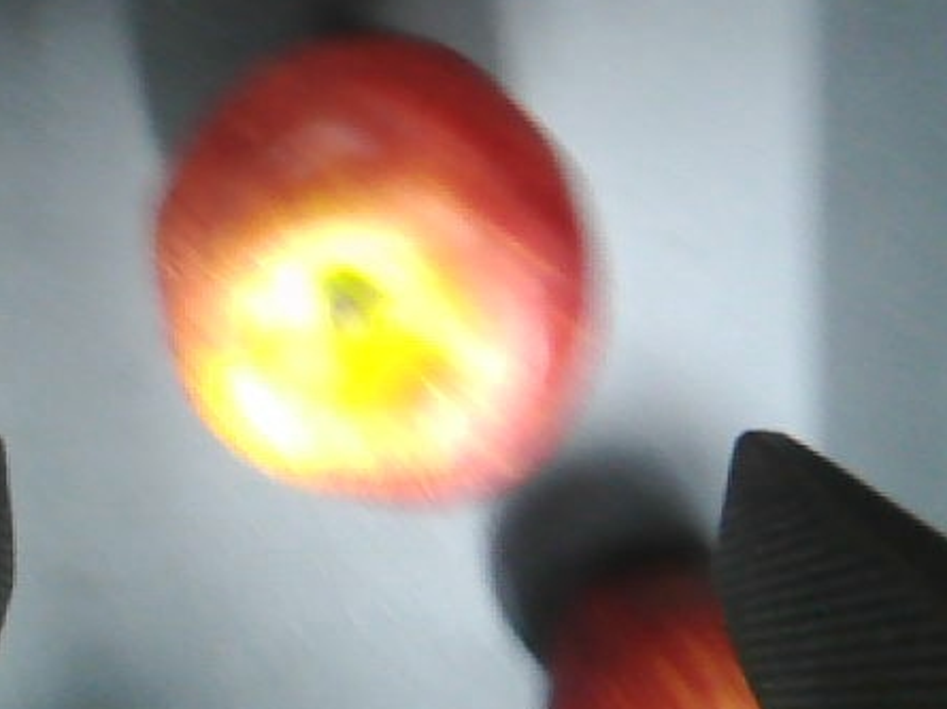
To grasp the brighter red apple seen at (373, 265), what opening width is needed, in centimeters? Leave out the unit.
6.5
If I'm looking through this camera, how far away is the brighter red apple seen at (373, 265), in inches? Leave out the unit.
5.7
